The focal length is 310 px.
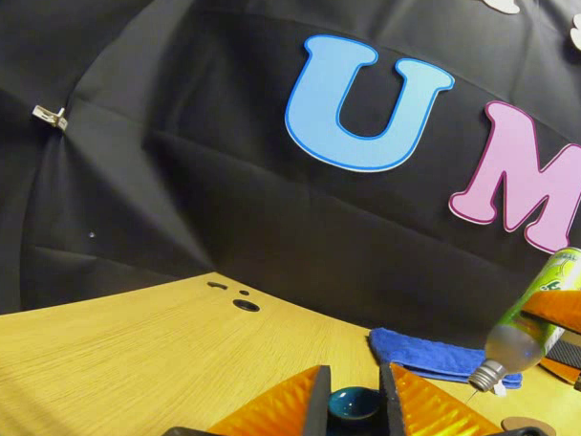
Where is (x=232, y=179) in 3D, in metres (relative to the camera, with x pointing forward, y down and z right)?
(0.694, -0.099, -0.134)

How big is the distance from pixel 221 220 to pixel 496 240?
64.3 cm

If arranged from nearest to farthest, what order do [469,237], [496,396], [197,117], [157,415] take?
[157,415] < [496,396] < [469,237] < [197,117]

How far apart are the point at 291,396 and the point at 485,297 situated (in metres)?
0.680

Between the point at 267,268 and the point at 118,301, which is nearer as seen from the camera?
the point at 118,301

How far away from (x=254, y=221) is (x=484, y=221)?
0.522 meters

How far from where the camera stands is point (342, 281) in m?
0.682

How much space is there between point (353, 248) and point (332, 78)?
0.437 meters

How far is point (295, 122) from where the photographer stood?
651mm

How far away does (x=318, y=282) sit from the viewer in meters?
0.697

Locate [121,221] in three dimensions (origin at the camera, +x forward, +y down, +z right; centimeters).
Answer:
(64.9, 0.5, -40.2)

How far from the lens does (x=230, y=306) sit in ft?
1.871

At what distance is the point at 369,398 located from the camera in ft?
0.368

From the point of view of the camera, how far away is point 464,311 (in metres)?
0.611

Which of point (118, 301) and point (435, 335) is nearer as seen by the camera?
point (118, 301)

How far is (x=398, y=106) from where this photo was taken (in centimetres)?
61.3

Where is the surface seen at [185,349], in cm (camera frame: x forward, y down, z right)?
(33.7, 17.8, -13.9)

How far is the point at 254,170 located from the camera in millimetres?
685

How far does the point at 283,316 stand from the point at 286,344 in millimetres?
139

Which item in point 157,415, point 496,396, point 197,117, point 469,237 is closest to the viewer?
point 157,415

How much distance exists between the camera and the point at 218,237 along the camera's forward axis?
29.13 inches

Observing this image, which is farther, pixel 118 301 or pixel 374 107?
pixel 374 107

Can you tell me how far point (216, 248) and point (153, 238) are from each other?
0.163 meters
